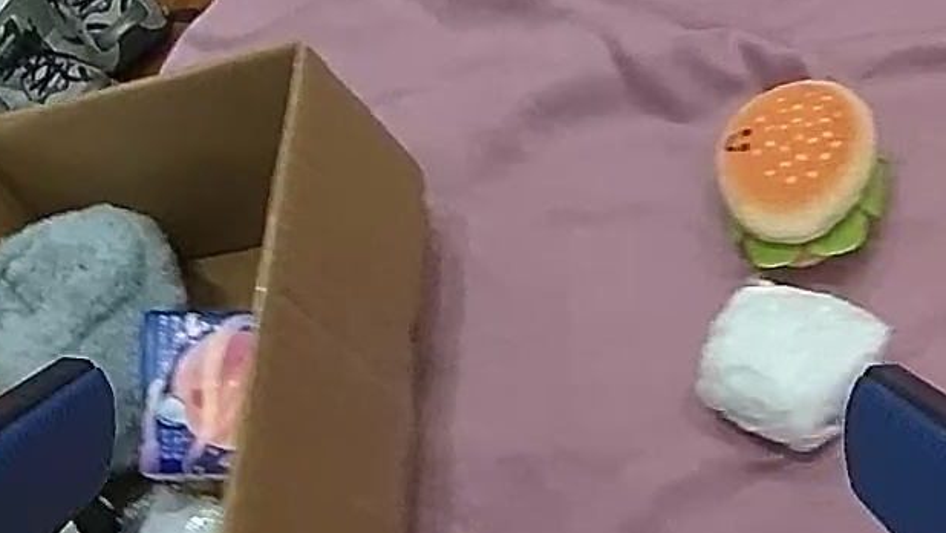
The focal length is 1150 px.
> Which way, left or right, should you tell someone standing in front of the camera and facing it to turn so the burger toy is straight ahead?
left
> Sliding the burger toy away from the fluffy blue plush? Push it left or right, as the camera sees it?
right
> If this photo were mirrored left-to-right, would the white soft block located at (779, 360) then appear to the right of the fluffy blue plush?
no
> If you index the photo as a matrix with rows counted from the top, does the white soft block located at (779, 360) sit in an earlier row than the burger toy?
no
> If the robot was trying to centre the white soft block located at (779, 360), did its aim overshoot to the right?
no
